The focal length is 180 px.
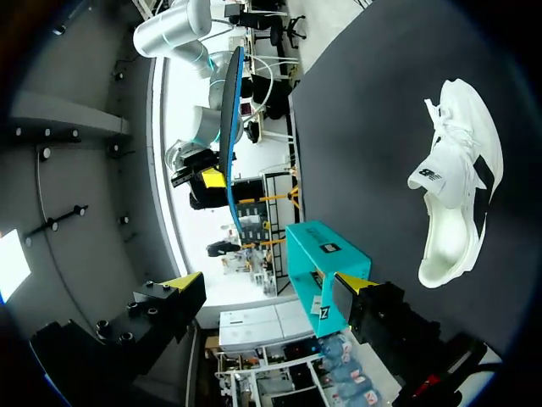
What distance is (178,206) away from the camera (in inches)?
121.93

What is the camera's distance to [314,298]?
668 mm

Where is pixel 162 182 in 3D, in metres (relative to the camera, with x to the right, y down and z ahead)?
(-1.834, -0.433, 2.652)

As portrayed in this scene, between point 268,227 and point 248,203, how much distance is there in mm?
512

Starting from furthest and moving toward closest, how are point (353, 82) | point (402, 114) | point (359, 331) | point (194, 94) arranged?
1. point (194, 94)
2. point (353, 82)
3. point (402, 114)
4. point (359, 331)

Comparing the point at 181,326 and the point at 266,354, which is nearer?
the point at 181,326

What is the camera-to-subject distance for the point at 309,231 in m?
0.688

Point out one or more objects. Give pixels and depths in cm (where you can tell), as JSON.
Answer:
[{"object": "shoe", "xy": [458, 195]}, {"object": "insole", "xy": [230, 127], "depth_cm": 16.4}]

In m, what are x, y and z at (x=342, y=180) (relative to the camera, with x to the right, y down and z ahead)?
(0.242, -0.092, 0.552)

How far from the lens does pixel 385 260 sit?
37.1 cm

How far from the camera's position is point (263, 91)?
1.941m

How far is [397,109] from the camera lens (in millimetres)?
259

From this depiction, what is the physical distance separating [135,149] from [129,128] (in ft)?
1.414

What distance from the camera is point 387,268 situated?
1.192 ft

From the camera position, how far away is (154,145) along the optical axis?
244.8cm

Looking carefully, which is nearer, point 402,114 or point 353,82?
point 402,114

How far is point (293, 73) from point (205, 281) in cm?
451.7

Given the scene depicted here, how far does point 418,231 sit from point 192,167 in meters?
0.454
